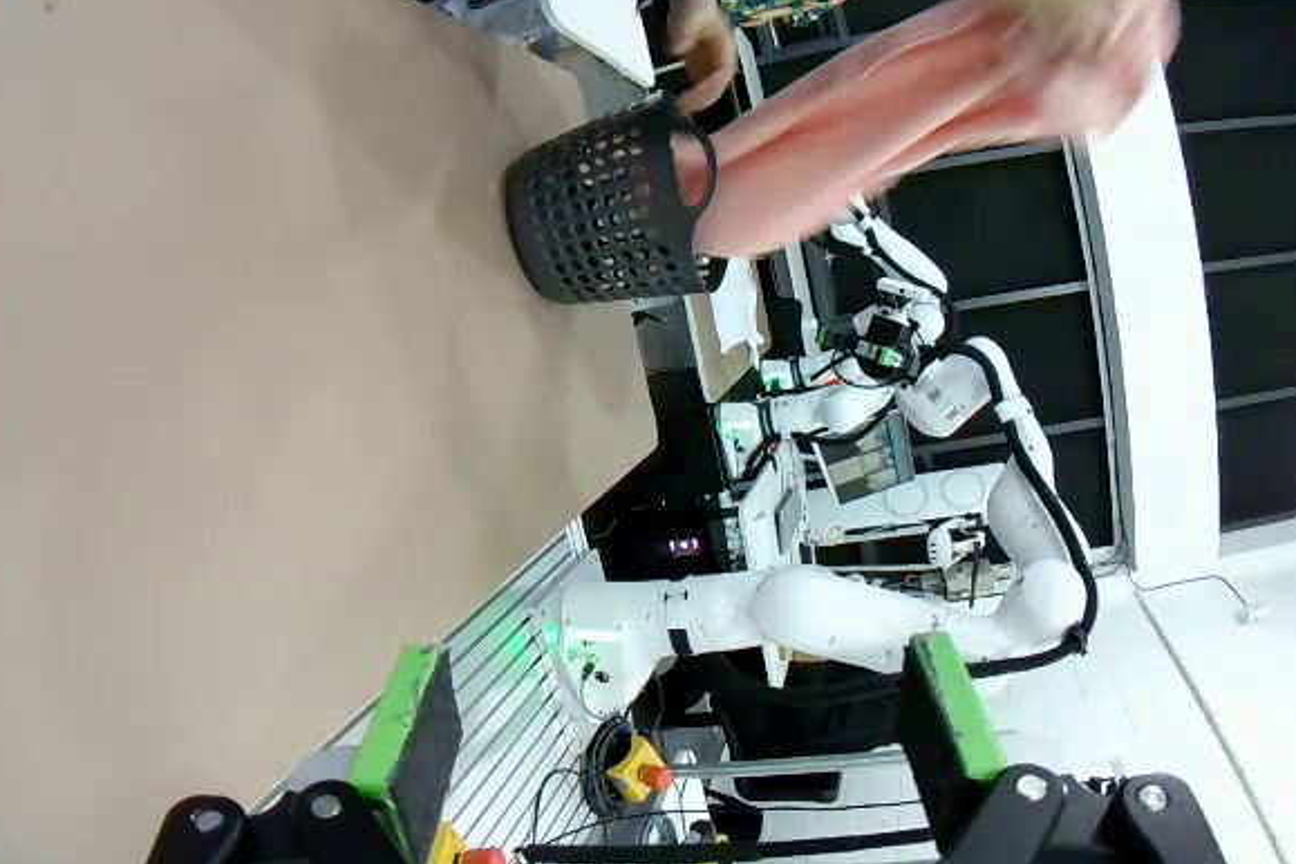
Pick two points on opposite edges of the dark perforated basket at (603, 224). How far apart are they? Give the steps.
Actual size ≈ 20.2 cm
Edges: (604, 117), (620, 298)
Size in pixels = sqrt((620 - 604)^2 + (298 - 117)^2) = 182 px
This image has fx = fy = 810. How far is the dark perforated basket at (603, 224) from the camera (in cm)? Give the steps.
Distance from the camera = focal length * actual size / size in pixels = 810 * 20.2 / 182 = 89.9 cm
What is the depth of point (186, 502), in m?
0.408
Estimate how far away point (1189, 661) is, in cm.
333.3
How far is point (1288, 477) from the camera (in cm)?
393.1
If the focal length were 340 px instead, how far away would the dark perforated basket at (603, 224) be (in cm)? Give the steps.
Distance from the camera = focal length * actual size / size in pixels = 340 * 20.2 / 182 = 37.7 cm
